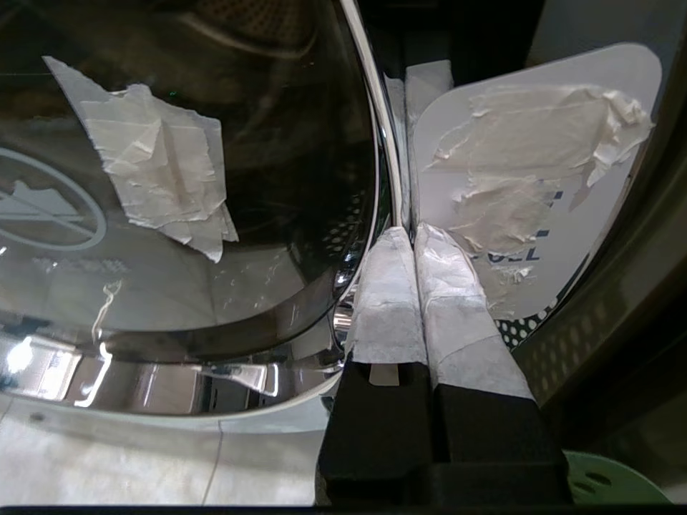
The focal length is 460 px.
Q1. Range to the spot at (27, 430)?
[a] 1000 mm
[b] 714 mm
[c] 1401 mm
[d] 1962 mm
A1. b

Q2. What's the z-distance of the spot at (257, 481) from the camera?
[a] 1370 mm
[b] 643 mm
A2. b

Q3. Please tell me the depth of the spot at (6, 437) as seen from the camera.
[a] 341 mm
[b] 708 mm
A3. b

Q4. Between the spot at (52, 439) and the spot at (19, 493), what's the distance?
[a] 39 mm
[b] 134 mm
[c] 73 mm
[d] 249 mm
A4. c

